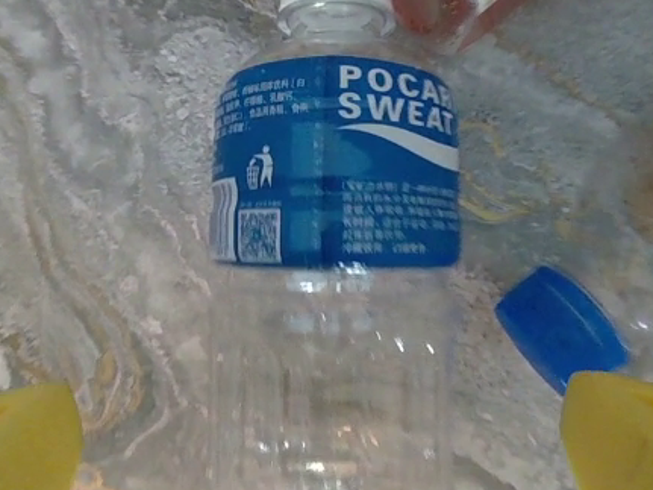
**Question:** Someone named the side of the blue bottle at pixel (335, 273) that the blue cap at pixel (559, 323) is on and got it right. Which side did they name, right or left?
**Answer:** Right.

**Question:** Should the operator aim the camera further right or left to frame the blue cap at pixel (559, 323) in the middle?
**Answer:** Right.

